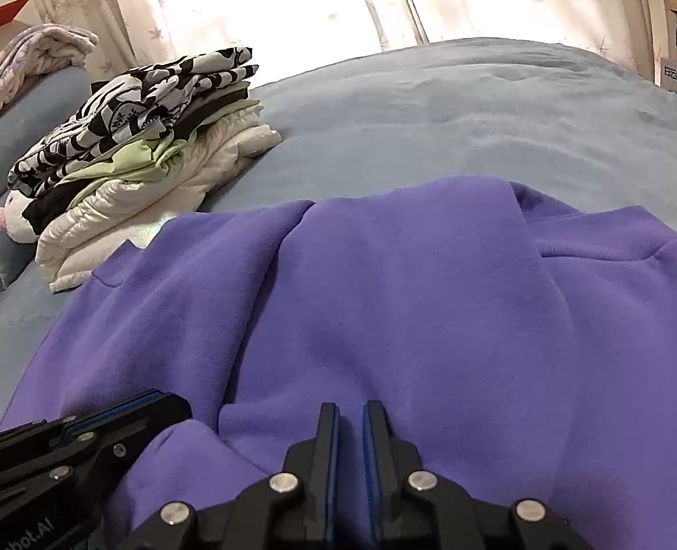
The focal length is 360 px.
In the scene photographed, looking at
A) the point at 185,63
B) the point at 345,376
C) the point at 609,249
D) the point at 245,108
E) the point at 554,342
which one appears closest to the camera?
the point at 554,342

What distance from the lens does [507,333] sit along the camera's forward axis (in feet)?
0.35

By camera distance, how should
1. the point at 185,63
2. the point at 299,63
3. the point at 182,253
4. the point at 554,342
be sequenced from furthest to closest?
the point at 299,63 → the point at 185,63 → the point at 182,253 → the point at 554,342

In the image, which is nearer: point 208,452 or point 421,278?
point 208,452

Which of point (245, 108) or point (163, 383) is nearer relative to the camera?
point (163, 383)

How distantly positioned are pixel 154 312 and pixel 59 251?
0.36 metres

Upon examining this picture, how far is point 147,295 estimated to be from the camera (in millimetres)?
197

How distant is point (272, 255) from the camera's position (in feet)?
0.58

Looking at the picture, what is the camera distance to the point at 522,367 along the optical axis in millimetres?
97

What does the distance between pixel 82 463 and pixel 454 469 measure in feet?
0.38

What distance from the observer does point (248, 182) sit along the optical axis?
15.81 inches

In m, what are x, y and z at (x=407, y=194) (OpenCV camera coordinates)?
(0.035, -0.042, 0.177)

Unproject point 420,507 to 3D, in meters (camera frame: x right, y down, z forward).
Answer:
(0.018, 0.052, 0.065)

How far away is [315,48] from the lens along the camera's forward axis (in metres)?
1.09

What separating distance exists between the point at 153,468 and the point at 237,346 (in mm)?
64

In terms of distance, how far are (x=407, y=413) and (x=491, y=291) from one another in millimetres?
52

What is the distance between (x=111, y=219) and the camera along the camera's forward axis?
12.89 inches

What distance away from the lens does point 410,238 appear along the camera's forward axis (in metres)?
0.15

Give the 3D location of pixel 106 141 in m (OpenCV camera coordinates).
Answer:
(-0.243, -0.149, 0.297)

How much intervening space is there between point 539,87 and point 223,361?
57.6 cm

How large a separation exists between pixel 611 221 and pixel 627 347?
0.342 ft

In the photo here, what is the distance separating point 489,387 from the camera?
97 millimetres

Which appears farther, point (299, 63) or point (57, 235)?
point (299, 63)
